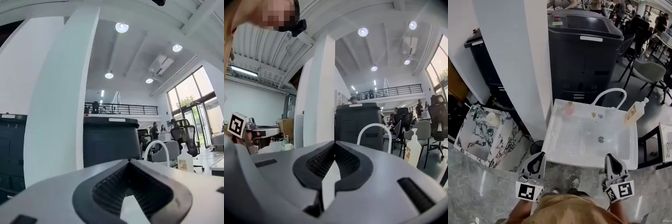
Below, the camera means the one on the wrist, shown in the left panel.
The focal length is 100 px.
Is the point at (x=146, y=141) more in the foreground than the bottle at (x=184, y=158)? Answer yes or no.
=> No
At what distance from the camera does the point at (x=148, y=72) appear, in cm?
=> That's 542.1 centimetres.
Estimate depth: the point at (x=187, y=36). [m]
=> Roughly 1.129 metres.
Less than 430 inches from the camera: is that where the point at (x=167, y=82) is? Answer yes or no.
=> Yes
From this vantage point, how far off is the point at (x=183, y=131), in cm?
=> Maybe 164.6 centimetres.
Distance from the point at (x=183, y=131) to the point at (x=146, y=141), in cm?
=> I'd say 82.7 centimetres.
